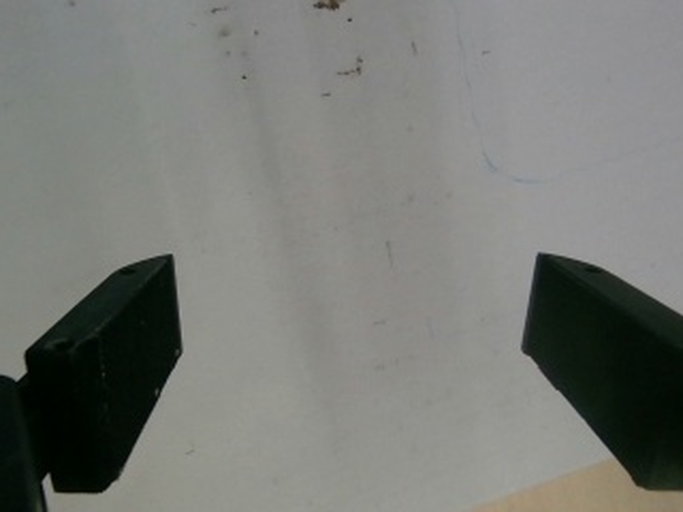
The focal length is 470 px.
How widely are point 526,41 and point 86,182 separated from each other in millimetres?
234

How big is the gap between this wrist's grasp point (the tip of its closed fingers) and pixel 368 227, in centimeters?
13.8

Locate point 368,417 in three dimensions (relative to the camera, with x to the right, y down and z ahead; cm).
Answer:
(1.5, 9.3, 26.9)

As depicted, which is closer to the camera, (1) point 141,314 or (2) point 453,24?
(1) point 141,314

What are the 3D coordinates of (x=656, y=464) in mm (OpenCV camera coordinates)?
(47, 31, 73)

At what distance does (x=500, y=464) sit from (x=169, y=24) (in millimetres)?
309

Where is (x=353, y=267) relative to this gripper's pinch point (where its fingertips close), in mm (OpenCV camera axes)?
(5, 0, 138)

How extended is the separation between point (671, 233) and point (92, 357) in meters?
0.322

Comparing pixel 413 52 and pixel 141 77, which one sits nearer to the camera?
pixel 141 77

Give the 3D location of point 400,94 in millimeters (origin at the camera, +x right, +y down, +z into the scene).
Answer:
(30, -82, 239)

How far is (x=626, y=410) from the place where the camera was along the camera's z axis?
0.078 metres

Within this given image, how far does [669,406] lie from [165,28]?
0.230 m

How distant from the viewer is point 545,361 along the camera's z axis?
0.322 ft

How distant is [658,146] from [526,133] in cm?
8.3

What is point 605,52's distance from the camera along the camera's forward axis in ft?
0.845

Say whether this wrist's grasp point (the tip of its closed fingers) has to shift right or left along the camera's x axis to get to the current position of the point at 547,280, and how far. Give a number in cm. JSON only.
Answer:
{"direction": "right", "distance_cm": 4.0}

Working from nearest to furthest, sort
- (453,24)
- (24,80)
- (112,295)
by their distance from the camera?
1. (112,295)
2. (24,80)
3. (453,24)

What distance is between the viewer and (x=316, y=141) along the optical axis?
235 mm

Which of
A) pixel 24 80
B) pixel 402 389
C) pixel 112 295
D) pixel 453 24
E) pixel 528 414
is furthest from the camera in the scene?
pixel 528 414

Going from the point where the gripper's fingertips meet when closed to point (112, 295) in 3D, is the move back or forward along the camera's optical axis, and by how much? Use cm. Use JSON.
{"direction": "back", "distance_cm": 3.5}

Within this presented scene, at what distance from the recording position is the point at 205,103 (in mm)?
220

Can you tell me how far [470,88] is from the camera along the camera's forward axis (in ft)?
0.807

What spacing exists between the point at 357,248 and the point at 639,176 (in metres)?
0.169

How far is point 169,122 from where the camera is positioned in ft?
0.716

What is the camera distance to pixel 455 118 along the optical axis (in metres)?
0.247

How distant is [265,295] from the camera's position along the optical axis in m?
0.243

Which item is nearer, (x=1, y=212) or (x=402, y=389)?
(x=1, y=212)
